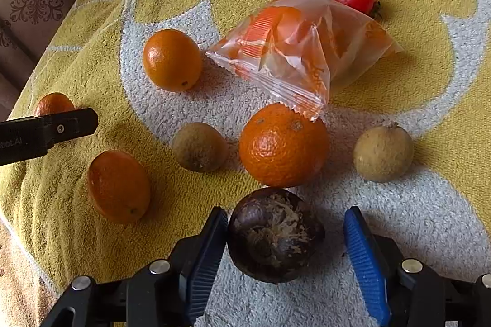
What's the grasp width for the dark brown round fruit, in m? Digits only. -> 0.038
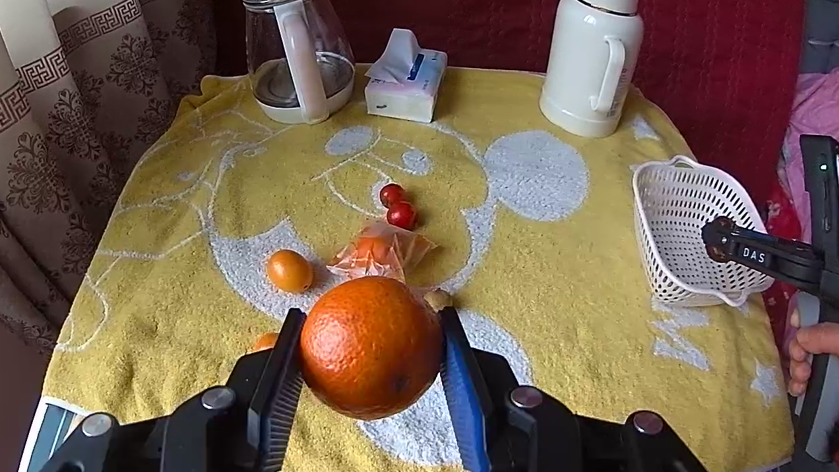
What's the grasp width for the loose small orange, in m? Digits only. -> 0.046
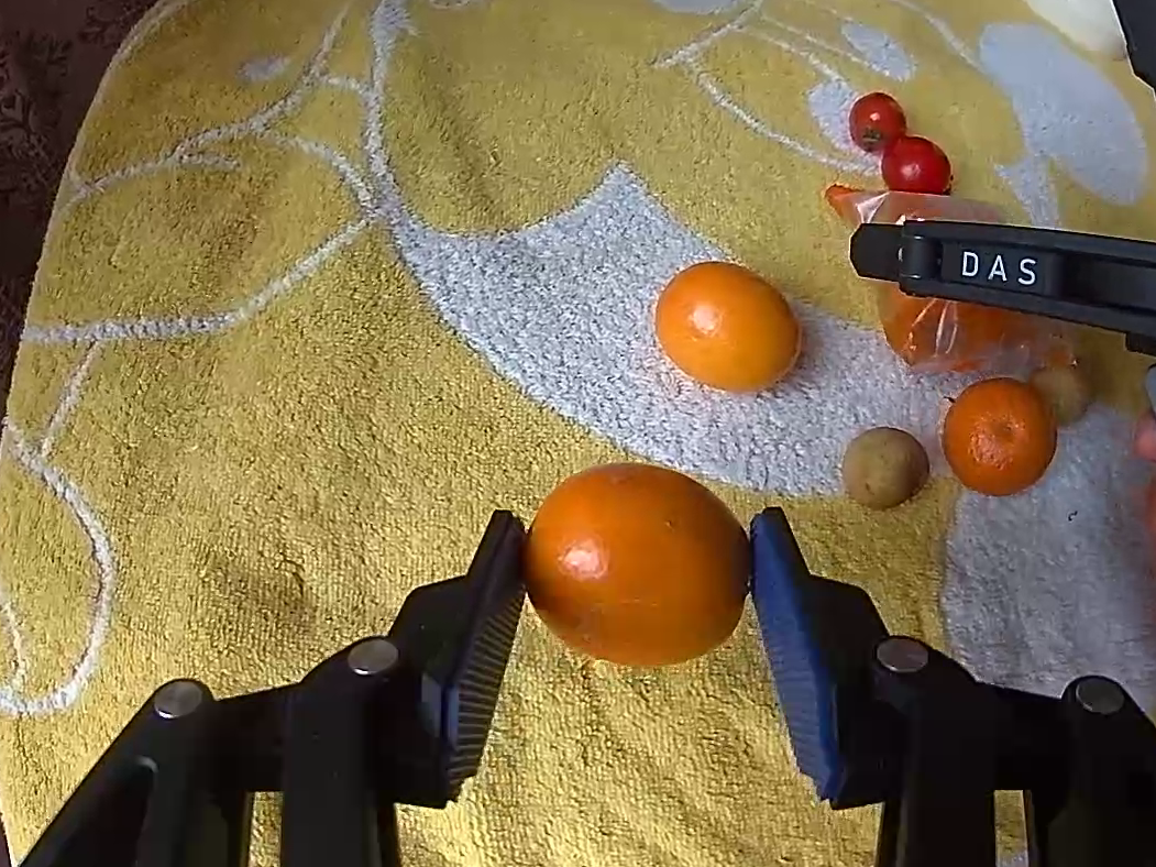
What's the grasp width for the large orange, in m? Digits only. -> 0.039
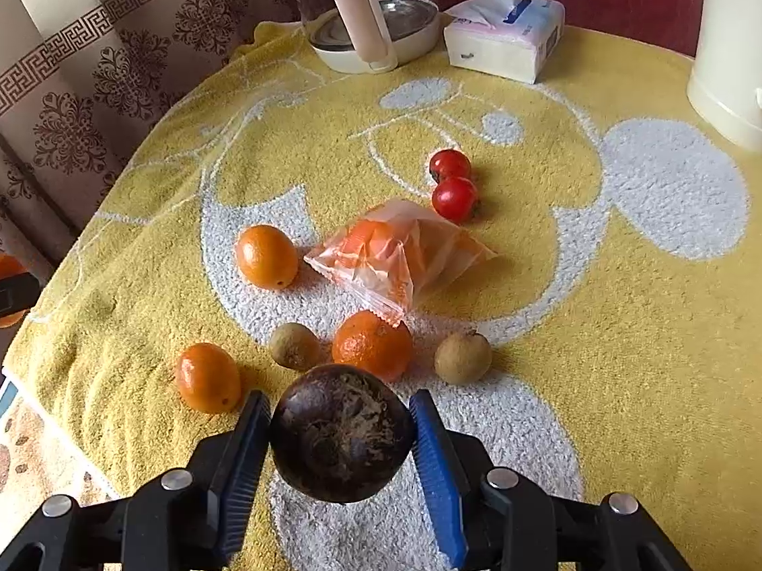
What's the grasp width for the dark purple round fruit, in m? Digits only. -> 0.038
